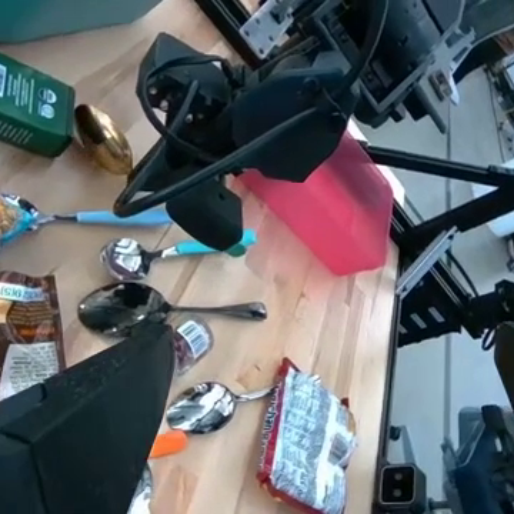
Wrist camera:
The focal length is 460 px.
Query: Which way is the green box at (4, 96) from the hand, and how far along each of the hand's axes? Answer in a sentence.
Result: Move the gripper 22.0 cm to the left, 5.5 cm up and 25.2 cm forward.
